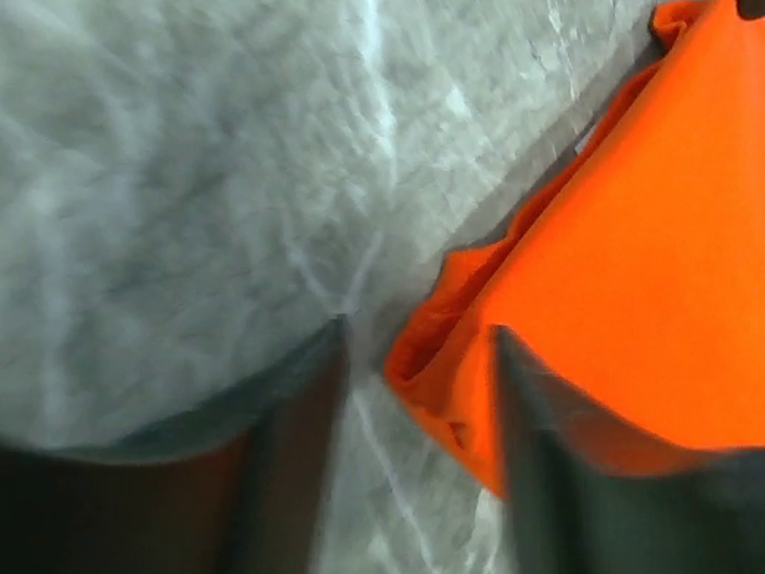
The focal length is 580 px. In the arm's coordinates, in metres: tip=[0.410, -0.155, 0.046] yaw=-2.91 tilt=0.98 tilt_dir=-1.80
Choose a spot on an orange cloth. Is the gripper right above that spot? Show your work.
Orange cloth: at (680, 274)
Where the gripper would land: (371, 322)
Error right in the image ≈ 0.113 m
Error up in the image ≈ 0.013 m
Image right, in the arm's axes = (cos(yaw), sin(yaw)) = (cos(-2.91), sin(-2.91)) = (-0.973, -0.230)
Image up, in the arm's axes = (-sin(yaw), cos(yaw)) = (0.230, -0.973)
Move = error right × image right + error up × image up = 0.113 × (-0.973, -0.230) + 0.013 × (0.230, -0.973) = (-0.107, -0.039) m
Target = tip + move = (0.410, -0.155) + (-0.107, -0.039) = (0.303, -0.194) m
Distance to move = √((-0.107)² + (-0.039)²) = 0.114 m
Lined up (within 0.02 m)? 0.114 ≥ 0.02, so no
